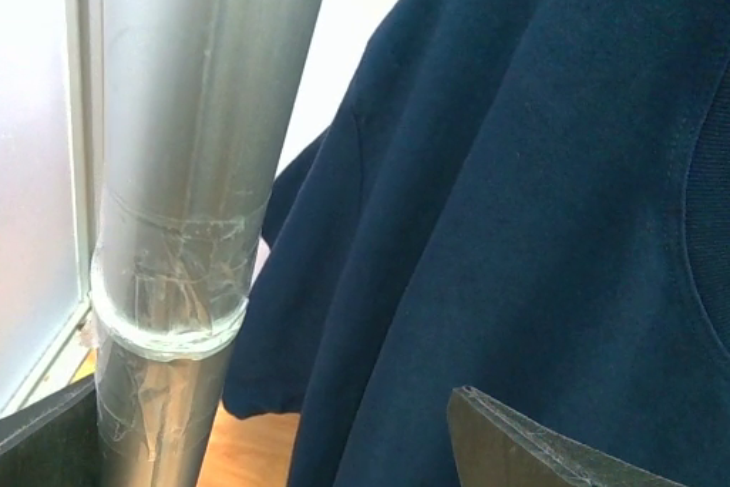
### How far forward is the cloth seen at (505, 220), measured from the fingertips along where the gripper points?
About 8.2 cm.

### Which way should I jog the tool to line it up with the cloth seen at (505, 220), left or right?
Pretty sure it's right.

